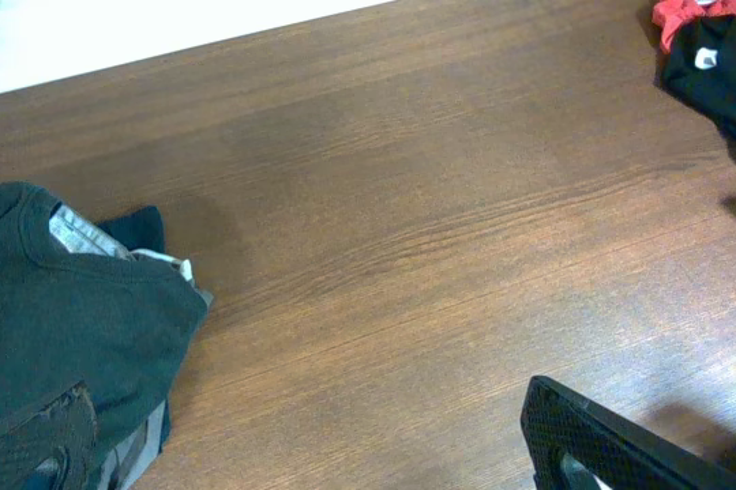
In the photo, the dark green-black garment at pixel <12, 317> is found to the left of the gripper.
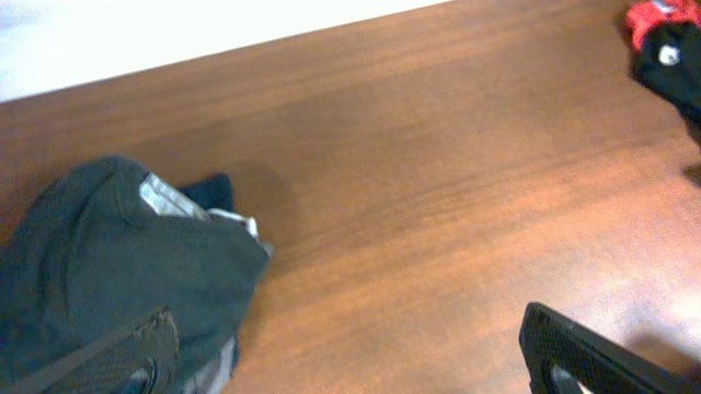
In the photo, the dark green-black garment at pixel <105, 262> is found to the left of the gripper.
